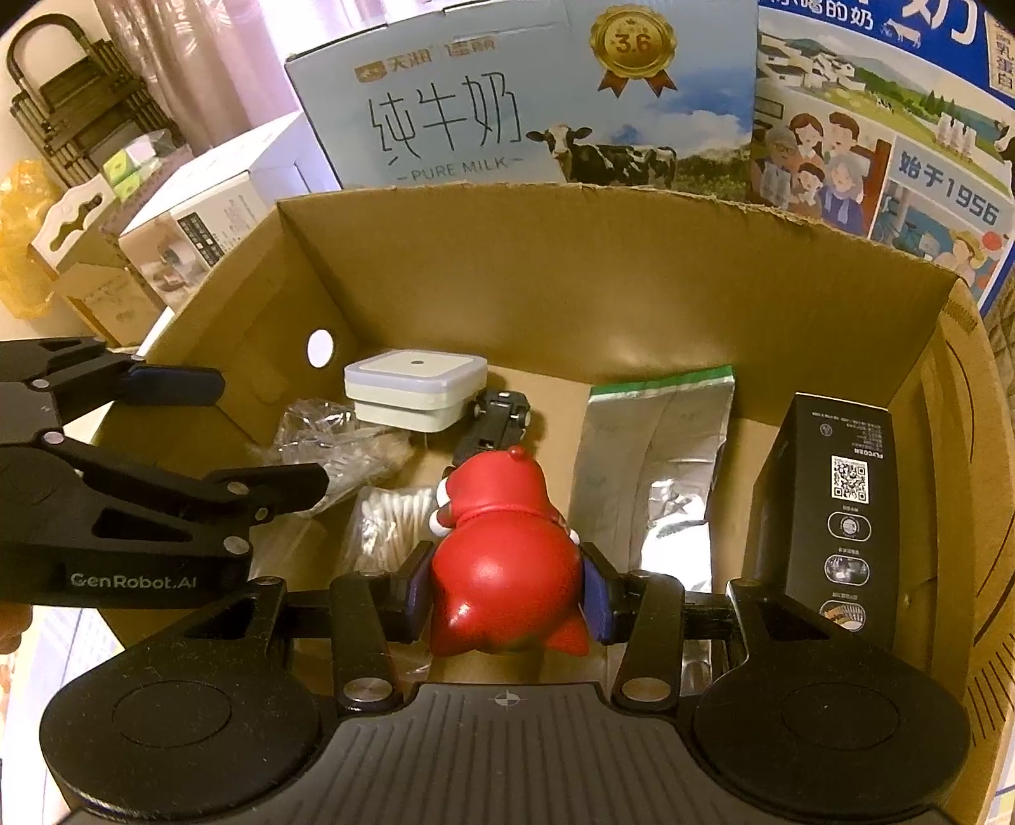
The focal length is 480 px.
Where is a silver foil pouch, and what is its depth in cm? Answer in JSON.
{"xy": [654, 457], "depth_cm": 18.4}
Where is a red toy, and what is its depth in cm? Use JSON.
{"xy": [502, 572], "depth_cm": 11.0}
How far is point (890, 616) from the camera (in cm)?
10.3
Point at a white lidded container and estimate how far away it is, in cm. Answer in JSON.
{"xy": [416, 388], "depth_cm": 22.2}
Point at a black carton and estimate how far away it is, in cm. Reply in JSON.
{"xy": [825, 502], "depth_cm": 12.8}
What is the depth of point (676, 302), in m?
0.187
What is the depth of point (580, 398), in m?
0.261
